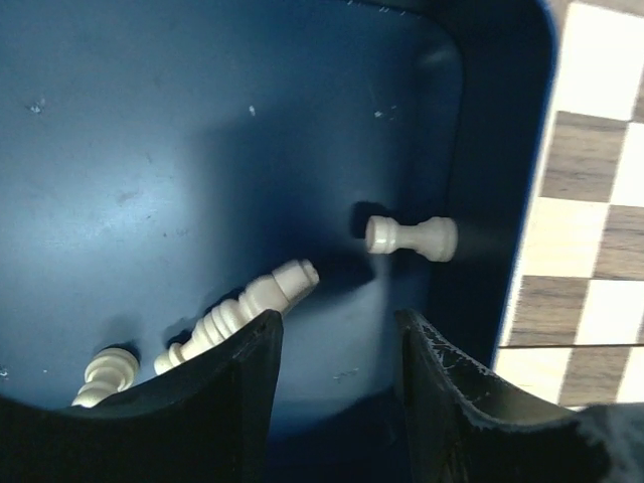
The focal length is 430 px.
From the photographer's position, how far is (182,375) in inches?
3.53

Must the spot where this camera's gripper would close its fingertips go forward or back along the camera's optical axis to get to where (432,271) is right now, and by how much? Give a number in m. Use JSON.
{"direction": "forward", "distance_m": 0.024}

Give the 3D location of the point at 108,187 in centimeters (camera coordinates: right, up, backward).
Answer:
(-7.0, 1.8, -15.0)

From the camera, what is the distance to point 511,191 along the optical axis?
11.6 centimetres

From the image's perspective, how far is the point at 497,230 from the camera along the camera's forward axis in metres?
0.12

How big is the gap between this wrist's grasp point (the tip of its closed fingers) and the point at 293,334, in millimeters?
32

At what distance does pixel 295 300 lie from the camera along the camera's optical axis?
0.16 metres

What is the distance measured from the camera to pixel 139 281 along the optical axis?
0.523ft

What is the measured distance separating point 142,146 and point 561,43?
5.55 inches

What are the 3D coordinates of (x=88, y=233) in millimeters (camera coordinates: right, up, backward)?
(-78, 2, -153)

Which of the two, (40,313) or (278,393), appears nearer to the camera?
(40,313)

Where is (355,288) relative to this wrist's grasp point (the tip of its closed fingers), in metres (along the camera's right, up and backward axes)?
(0.006, 0.008, -0.023)

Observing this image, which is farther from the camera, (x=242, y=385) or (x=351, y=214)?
(x=351, y=214)

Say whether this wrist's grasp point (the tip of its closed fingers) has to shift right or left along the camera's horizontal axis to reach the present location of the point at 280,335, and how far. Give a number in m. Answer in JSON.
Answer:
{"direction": "left", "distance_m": 0.021}

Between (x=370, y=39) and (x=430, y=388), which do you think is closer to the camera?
(x=430, y=388)

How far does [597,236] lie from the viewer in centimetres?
15.3

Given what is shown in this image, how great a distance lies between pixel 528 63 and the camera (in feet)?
0.36

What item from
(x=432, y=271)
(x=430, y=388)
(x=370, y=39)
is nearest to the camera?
(x=430, y=388)

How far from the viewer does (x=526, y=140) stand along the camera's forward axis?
11.0cm

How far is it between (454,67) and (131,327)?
15.0cm

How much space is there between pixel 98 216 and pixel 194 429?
4.11 inches

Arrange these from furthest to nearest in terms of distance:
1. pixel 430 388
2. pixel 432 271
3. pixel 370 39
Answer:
pixel 432 271 → pixel 370 39 → pixel 430 388

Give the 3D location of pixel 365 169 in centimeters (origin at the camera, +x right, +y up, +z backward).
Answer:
(1.6, 2.6, -15.9)

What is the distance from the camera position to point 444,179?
6.41 inches

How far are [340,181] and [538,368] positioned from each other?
109 millimetres

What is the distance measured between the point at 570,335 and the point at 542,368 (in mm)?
17

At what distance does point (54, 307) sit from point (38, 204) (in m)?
0.04
